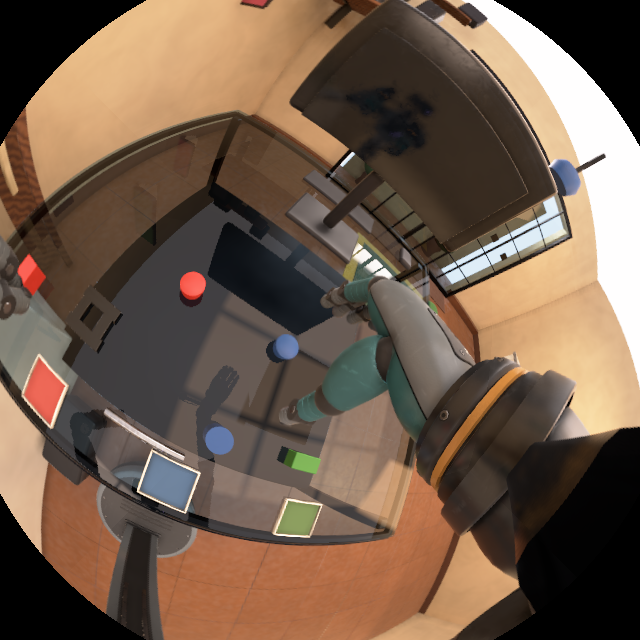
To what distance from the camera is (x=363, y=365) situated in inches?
3.81

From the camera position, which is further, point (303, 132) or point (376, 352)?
point (303, 132)

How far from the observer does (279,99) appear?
1.606m

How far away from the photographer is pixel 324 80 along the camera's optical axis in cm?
29.5

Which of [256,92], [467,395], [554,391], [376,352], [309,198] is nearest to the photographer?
[554,391]

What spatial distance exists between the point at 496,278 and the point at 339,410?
3753 millimetres

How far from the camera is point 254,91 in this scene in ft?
4.438

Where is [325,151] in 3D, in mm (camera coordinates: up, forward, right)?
(2028, 2099, 66)

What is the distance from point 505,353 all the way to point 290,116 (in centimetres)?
477.1

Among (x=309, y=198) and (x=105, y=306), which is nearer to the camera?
(x=105, y=306)

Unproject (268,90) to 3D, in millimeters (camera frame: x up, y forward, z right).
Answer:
(2691, 1502, -604)

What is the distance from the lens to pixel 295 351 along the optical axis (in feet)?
1.470

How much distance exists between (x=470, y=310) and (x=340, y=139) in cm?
391.8

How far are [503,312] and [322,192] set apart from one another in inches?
158.13

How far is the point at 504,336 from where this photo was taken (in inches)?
117.55

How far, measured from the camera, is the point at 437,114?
0.287 meters

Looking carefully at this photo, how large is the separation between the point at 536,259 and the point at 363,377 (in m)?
3.804

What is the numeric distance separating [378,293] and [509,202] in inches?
24.10

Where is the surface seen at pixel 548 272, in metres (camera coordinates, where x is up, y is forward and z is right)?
(0.738, 2.015, 3.553)

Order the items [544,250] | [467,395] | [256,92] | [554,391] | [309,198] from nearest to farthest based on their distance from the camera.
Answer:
[554,391] < [467,395] < [309,198] < [256,92] < [544,250]

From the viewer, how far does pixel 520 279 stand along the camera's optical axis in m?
2.383

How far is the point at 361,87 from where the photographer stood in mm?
289

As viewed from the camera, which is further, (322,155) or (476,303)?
(476,303)
